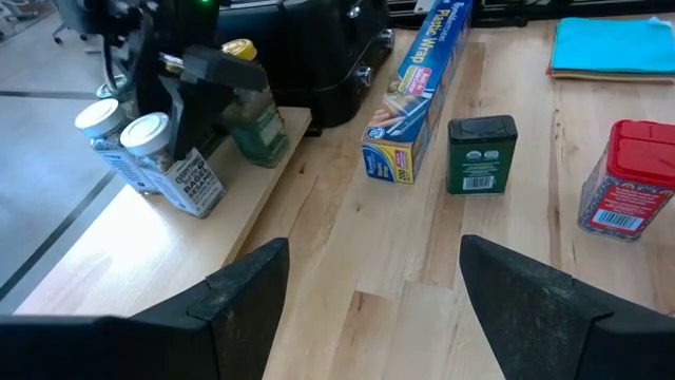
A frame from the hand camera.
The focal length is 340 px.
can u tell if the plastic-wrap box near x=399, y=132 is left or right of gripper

right

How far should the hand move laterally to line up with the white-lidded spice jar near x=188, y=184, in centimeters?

left by 16.3 centimeters

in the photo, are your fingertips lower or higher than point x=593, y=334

higher

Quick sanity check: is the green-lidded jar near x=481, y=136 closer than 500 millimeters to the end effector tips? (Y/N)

Y

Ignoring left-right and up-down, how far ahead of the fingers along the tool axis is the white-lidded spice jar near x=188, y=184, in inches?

8.9 inches

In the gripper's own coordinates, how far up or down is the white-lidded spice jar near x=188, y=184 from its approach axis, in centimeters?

down by 5.3 centimeters

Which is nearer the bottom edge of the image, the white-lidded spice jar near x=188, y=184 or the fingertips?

the fingertips

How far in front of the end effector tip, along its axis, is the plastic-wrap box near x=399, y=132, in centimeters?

26.8 centimeters

